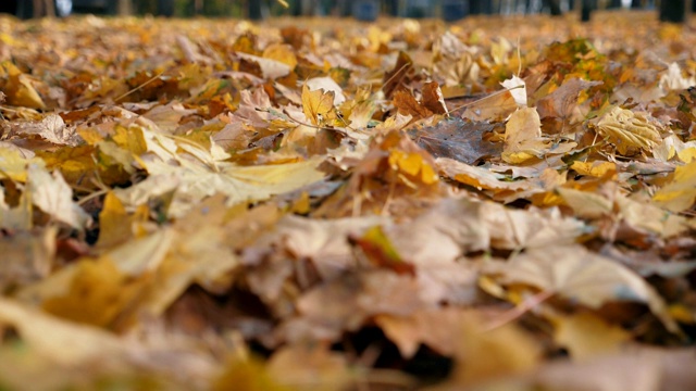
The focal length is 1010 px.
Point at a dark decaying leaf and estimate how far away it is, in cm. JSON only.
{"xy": [457, 140], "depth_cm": 109.5}
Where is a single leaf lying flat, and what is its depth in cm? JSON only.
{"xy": [580, 278], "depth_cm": 77.5}
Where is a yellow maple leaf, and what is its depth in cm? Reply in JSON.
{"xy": [629, 130], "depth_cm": 112.4}
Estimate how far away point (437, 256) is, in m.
0.80
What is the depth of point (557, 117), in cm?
123.4
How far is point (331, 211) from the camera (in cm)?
87.4
